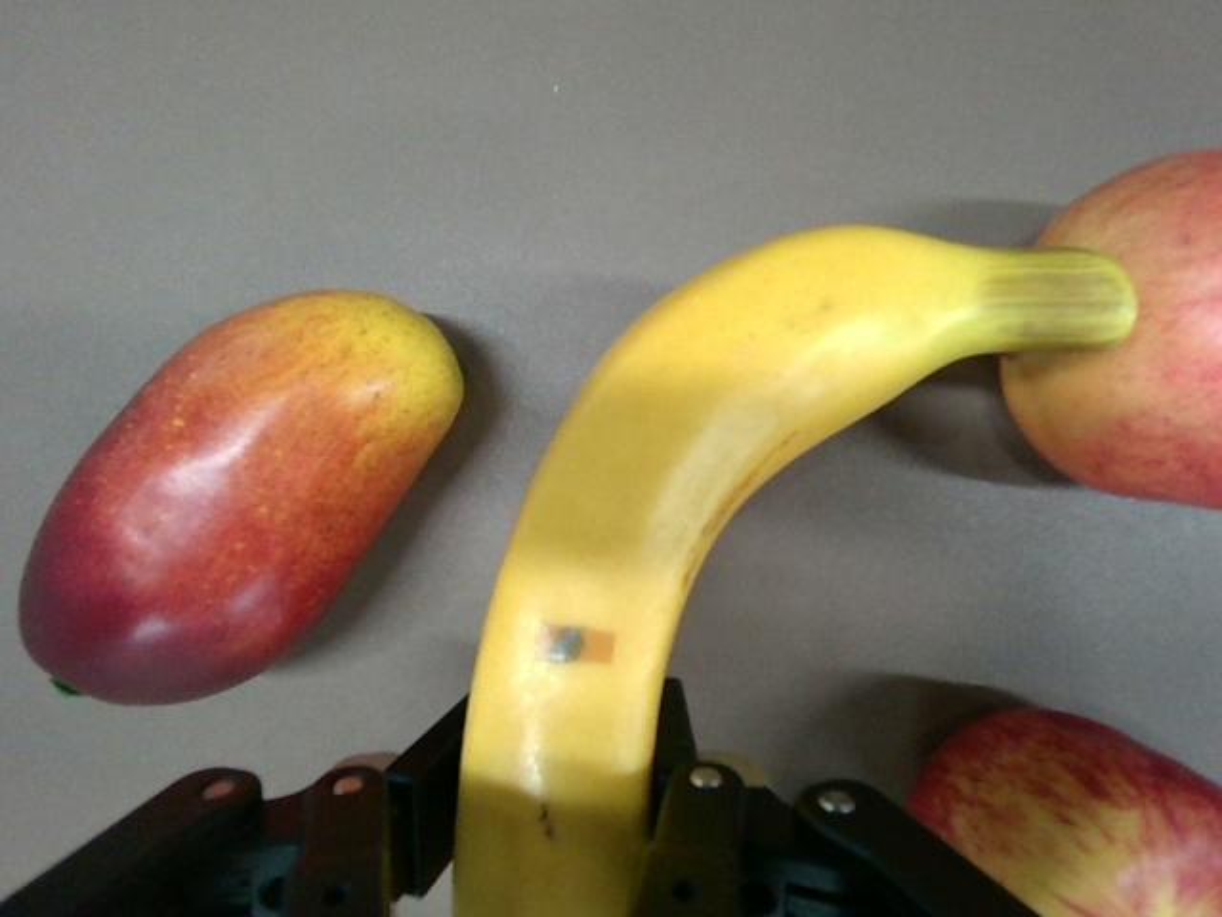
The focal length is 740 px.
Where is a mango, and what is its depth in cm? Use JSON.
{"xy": [230, 497], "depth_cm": 15.6}
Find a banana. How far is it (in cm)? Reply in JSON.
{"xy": [650, 518], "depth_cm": 11.8}
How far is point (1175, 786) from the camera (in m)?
0.150
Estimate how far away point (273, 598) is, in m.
0.165
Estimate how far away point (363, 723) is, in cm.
21.3
